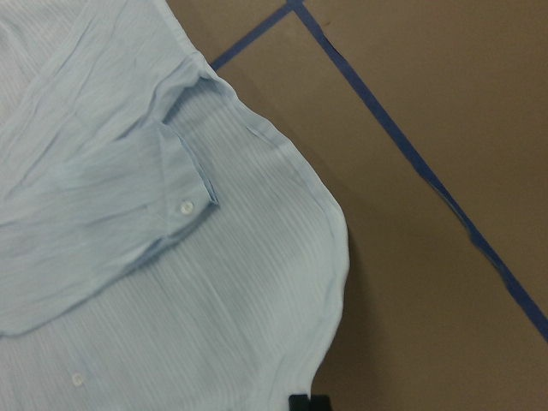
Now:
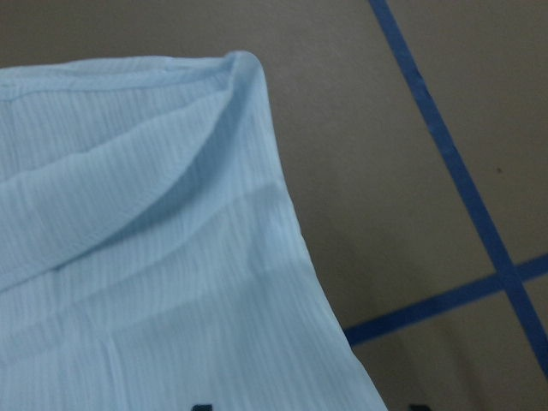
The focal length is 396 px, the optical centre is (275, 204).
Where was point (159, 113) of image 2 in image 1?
out of view
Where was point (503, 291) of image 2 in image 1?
[292, 11]
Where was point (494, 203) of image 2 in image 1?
out of view
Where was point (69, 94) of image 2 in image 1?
out of view
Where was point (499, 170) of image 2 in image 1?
out of view
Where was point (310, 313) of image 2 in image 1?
[190, 55]
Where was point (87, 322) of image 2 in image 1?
[82, 101]
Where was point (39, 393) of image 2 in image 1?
[66, 143]
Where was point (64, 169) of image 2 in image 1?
[54, 32]
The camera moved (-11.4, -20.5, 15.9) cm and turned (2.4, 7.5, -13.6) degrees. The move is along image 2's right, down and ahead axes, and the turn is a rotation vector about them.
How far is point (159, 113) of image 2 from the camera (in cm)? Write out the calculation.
Match in image 1: out of view, so can't triangulate
Depth by eye ≈ 24.1 cm
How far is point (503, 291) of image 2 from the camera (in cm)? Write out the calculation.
Match in image 1: (292, 11)
Lens distortion: small
Corrected for the turn = (292, 11) rotated by (-2.4, -7.5, 13.6) degrees = (283, 35)
Shift in y = 35 - 291 = -256 px
Pixels from centre = 35 - 204 = -169 px
Depth = (focal length * move down - pixels from centre * move ahead) / shift = (396 * (-20.5) - (-169) * 15.9) / (-256) = (-8118 - (-2687.1)) / (-256) = -5430.9 / (-256) = 21.2 cm
